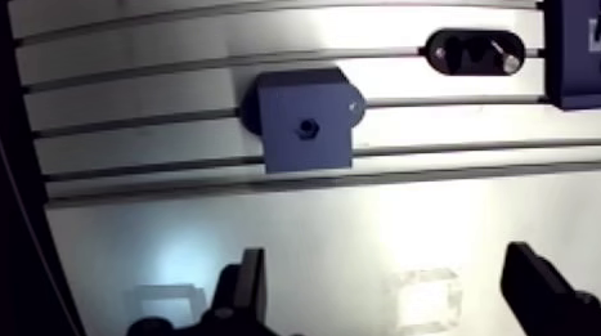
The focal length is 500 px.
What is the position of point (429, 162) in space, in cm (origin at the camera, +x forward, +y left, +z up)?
(49.9, -13.3, 0.6)

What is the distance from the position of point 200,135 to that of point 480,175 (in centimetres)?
29.1

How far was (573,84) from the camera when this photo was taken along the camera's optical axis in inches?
18.20

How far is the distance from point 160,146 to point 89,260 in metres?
0.160

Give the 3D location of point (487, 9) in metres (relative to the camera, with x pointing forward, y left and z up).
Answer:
(0.441, -0.181, 0.157)

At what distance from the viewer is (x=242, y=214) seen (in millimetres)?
497

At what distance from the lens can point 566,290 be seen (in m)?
0.131

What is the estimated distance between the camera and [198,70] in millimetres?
455

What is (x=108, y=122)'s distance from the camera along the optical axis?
473mm

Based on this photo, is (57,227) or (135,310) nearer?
(57,227)

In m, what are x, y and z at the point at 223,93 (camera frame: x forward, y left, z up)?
(0.463, 0.073, 0.071)

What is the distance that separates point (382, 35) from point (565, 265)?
0.362 meters

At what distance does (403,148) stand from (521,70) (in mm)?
151

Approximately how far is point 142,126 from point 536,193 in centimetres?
42.4

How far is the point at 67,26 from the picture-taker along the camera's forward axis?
0.429 metres

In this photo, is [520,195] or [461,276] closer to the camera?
[520,195]

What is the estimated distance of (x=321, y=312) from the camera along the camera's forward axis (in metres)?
0.547

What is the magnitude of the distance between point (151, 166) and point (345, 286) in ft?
0.810

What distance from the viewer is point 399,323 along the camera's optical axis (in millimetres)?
560

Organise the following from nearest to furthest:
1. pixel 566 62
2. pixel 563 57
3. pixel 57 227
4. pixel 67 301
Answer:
pixel 563 57 → pixel 566 62 → pixel 57 227 → pixel 67 301

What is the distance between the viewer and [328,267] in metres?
0.525

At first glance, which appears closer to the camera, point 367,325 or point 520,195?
point 520,195

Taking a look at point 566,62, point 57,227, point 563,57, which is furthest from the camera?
point 57,227
